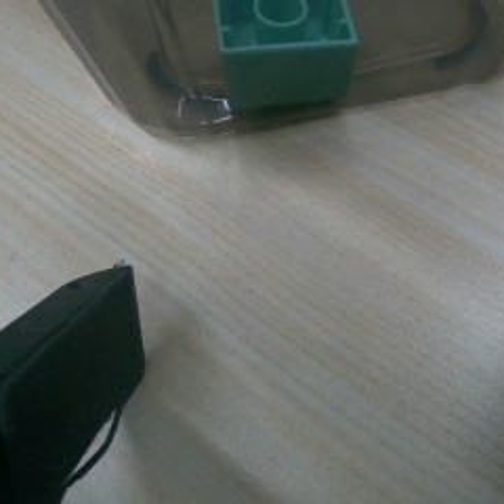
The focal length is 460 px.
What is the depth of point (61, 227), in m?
0.112
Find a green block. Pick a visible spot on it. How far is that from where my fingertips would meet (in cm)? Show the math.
Where the fingertips would meet: at (356, 278), depth ~ 11.2 cm
Green block: at (288, 38), depth ~ 10.8 cm
Forward = object depth - fingertip depth = 10.8 - 11.2 = -0.4 cm
Right of the fingertips ~ -1.6 cm
Down from the fingertips ~ -5.7 cm
Straight-line distance = sqrt(forward**2 + right**2 + down**2) = sqrt((-0.4)**2 + (-1.6)**2 + (-5.7)**2) = 5.9 cm
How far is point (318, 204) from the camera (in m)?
0.115
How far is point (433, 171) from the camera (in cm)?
11.9
